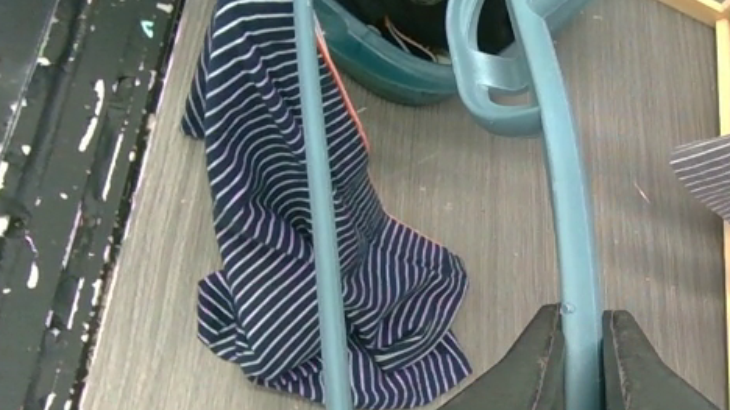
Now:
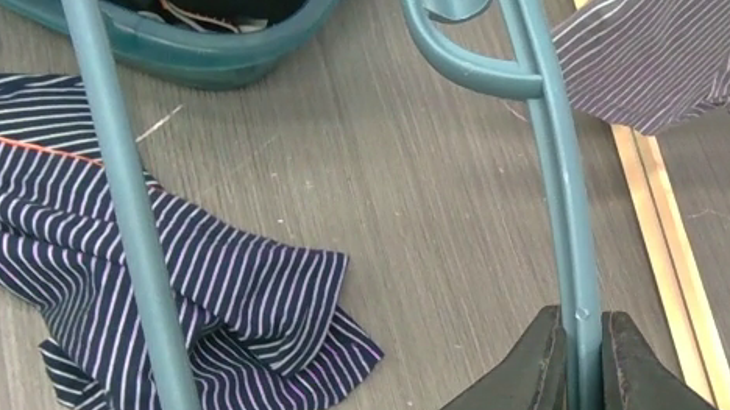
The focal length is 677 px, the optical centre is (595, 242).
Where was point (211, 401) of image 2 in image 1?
[319, 375]
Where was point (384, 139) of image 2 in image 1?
[523, 184]
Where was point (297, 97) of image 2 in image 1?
[460, 127]
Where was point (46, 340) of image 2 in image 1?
[204, 279]
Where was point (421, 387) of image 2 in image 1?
out of view
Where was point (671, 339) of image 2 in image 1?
out of view
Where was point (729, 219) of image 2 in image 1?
out of view
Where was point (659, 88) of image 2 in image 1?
out of view
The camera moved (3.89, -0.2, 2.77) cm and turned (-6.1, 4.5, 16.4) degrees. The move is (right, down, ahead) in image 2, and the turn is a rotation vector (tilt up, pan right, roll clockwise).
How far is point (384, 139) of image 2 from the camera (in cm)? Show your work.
In image 1: (523, 184)
Lens distortion: small
Corrected for the turn = (523, 184) rotated by (6.1, -4.5, -16.4) degrees = (444, 141)
Shift in x = 444 − 384 = 60 px
Pixels from centre = 444 − 595 = -151 px
Depth = (focal length × move right − pixels from centre × move ahead) / shift = (677 × 3.89 − (-151) × 2.77) / 60 = (2633.53 − (-418.27)) / 60 = 3051.8 / 60 = 50.9 cm
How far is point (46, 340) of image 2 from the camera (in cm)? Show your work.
In image 1: (204, 279)
Lens distortion: too large to triangulate
Depth by eye ≈ 35.1 cm
